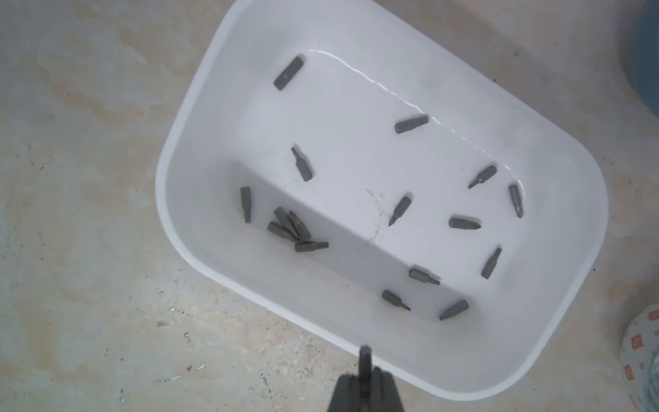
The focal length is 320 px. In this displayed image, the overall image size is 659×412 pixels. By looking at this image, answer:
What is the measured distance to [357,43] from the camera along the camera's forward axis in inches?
8.26

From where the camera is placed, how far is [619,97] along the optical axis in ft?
0.726

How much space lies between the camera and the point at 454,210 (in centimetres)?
23.8

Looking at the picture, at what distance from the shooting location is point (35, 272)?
0.261m

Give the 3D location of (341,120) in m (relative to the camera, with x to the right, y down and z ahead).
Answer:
(0.011, -0.059, 0.232)

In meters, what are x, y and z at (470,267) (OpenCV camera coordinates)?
(0.114, 0.046, 0.244)

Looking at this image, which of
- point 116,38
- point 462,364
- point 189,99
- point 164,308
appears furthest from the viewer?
point 164,308

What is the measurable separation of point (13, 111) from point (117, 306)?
0.145 meters

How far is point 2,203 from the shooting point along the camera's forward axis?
0.255m

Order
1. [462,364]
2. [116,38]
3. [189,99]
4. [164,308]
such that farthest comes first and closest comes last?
[164,308], [116,38], [462,364], [189,99]

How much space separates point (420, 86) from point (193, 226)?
0.169m

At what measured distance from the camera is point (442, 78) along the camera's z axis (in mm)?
188

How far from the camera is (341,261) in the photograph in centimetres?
24.8

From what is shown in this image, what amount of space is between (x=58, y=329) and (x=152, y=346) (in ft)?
0.225

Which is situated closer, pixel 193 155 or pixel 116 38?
pixel 193 155

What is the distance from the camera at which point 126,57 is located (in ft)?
0.774

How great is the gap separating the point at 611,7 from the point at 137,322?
42.5cm

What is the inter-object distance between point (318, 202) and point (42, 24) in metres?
0.217

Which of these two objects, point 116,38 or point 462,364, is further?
point 116,38

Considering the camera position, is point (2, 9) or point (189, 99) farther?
point (2, 9)

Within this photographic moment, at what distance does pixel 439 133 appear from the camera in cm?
23.0

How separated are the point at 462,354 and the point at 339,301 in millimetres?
95

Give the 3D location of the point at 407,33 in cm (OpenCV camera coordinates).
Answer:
(4.3, -8.7, 16.5)
